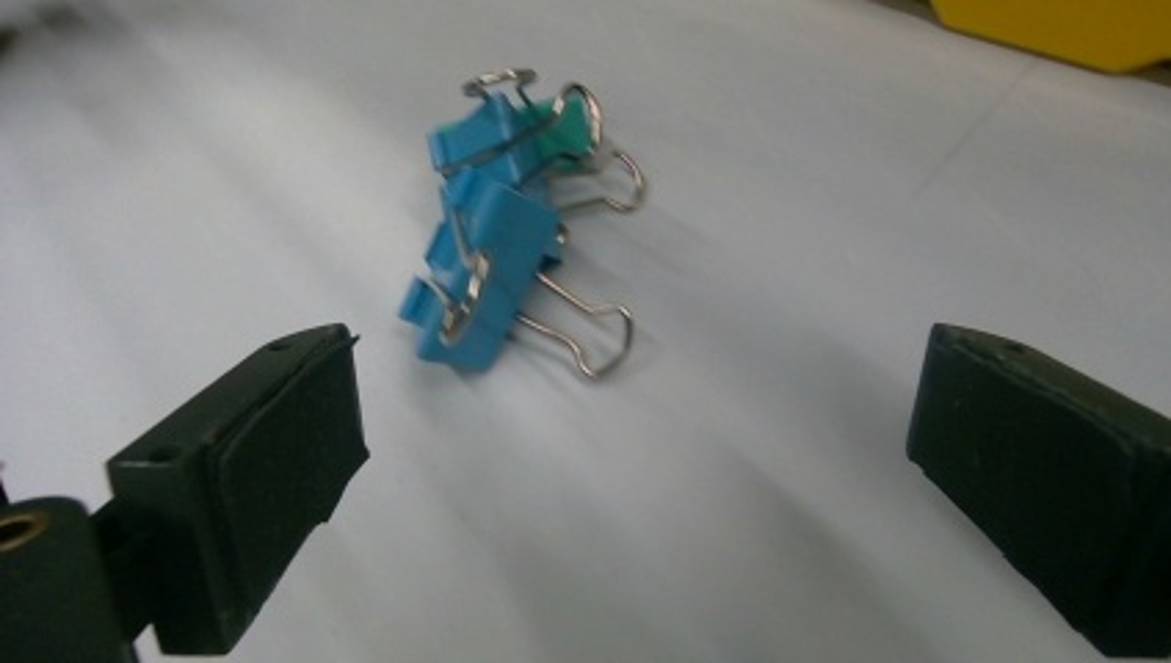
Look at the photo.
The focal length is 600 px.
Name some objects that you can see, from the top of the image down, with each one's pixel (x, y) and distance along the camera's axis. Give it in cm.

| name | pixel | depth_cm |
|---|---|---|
| blue binder clip | [531, 145] | 15.4 |
| blue binder clip | [490, 247] | 14.0 |

